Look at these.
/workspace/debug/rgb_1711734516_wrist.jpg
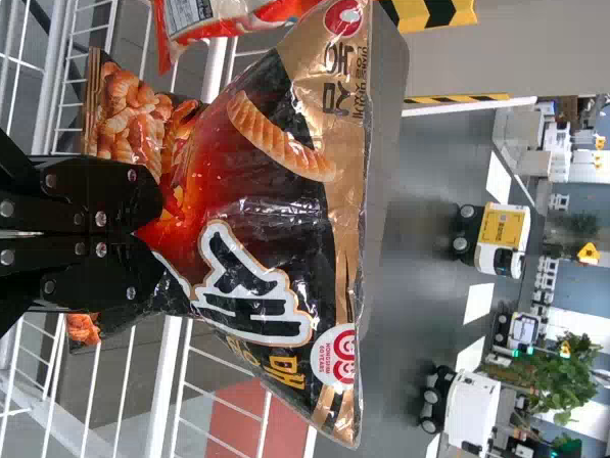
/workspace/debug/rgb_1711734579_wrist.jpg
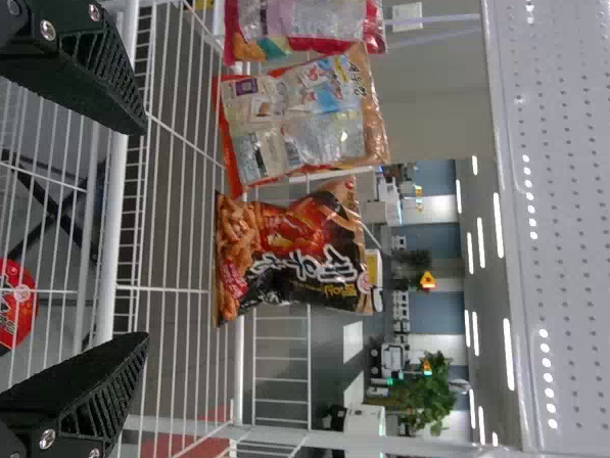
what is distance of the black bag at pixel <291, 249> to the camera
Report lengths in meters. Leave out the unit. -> 0.47
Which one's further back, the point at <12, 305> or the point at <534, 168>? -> point at <12, 305>
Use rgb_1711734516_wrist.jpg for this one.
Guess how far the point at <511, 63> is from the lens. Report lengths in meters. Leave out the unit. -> 1.50
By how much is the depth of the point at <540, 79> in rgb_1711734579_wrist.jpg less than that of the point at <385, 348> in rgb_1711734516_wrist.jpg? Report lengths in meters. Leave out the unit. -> 2.81
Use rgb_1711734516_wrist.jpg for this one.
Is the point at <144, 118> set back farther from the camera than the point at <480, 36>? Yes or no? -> No.
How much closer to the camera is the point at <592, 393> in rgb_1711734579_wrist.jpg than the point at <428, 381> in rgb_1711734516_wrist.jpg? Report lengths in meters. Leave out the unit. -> 3.87
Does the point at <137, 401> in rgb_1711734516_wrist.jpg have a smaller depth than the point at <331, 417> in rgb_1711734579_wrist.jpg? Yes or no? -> Yes.
